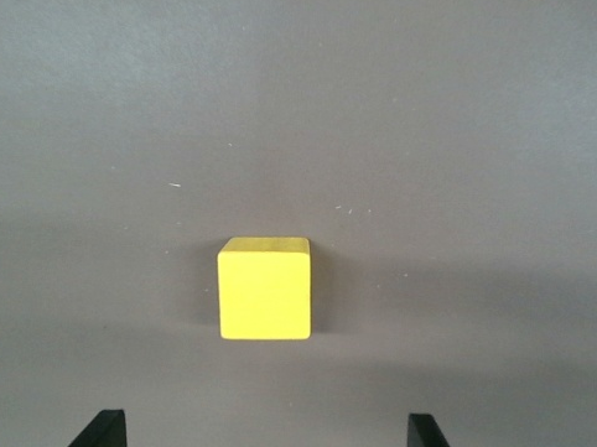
camera range to the block: 0.246 m.
the block sideways distance from gripper: 0.009 m to the left.
